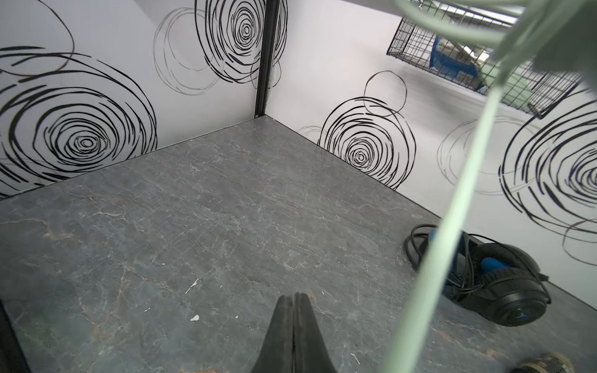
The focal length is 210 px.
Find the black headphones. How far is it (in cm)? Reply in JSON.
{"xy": [494, 285], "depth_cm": 36.1}
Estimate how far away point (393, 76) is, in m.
0.575
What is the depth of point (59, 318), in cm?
25.6
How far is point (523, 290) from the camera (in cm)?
34.3
